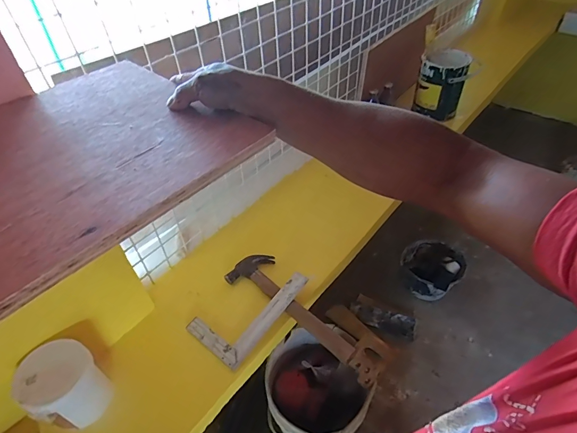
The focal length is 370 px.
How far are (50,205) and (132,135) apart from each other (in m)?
0.116

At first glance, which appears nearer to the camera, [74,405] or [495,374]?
[74,405]

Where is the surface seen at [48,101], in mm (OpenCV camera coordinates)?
(-296, -142, 452)

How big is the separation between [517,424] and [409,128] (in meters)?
0.249

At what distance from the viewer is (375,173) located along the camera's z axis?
380 millimetres

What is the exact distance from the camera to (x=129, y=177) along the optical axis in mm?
342

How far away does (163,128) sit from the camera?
0.401 metres

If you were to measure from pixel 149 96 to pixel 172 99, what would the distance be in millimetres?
51

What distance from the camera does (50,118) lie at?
422mm

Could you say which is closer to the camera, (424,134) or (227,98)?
(424,134)

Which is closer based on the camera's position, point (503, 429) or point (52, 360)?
point (503, 429)

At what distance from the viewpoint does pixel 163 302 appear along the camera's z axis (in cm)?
85.7

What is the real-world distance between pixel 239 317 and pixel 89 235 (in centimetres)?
63.7

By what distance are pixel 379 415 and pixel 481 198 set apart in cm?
127.9

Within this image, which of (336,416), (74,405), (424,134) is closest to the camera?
(424,134)

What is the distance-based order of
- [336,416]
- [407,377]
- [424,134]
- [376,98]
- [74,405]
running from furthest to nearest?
[407,377] > [376,98] > [336,416] > [74,405] > [424,134]

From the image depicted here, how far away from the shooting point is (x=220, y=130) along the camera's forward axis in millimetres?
397

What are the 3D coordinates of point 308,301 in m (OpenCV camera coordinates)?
(0.052, 0.220, 0.943)

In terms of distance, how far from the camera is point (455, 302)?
1.548 metres

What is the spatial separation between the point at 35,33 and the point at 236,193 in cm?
67.2

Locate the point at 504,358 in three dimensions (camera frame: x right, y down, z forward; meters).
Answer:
(0.840, 0.552, 1.421)

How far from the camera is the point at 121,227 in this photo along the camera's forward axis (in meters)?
0.300

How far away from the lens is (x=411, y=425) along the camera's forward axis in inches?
51.55
